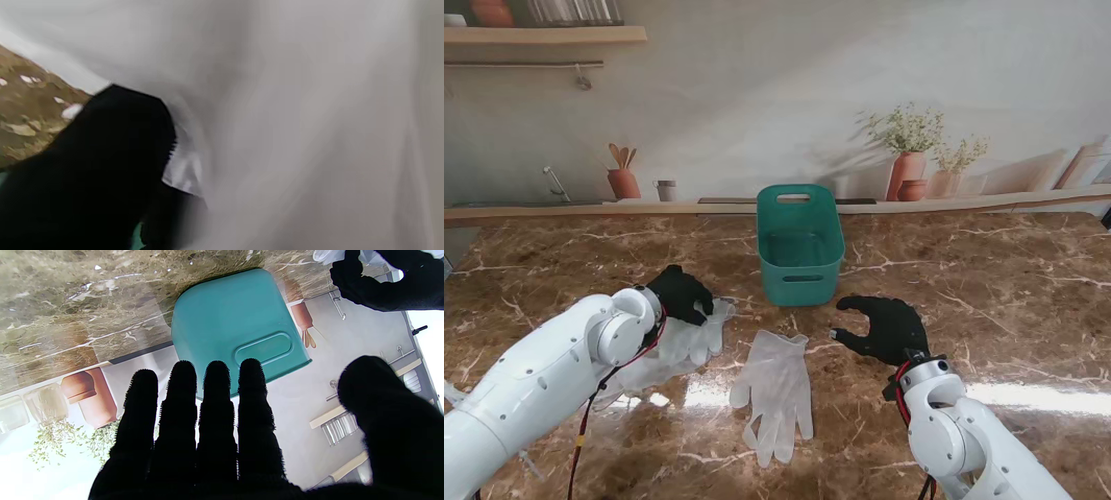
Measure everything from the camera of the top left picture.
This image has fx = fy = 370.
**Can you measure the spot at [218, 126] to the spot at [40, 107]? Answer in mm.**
103

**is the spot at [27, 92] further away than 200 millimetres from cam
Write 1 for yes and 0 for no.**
0

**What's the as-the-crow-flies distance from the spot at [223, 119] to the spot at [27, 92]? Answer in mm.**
100

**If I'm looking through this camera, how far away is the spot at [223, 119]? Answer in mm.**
108

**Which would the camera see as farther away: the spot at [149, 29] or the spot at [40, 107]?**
spot at [40, 107]

